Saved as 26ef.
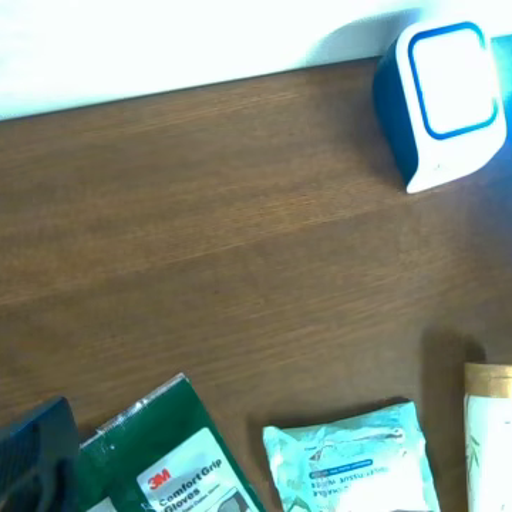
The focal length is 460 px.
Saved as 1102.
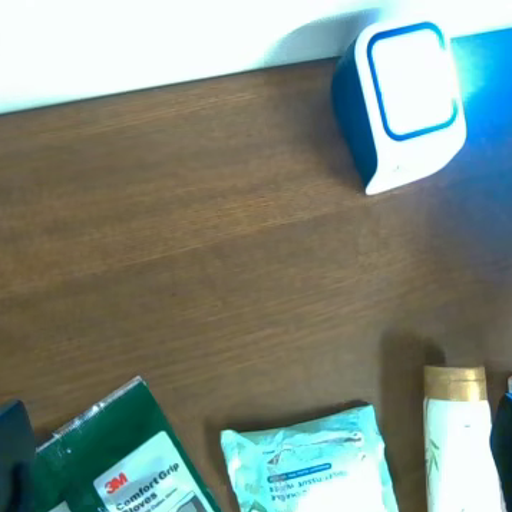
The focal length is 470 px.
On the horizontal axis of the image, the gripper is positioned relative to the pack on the right.
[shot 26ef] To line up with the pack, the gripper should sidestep left.
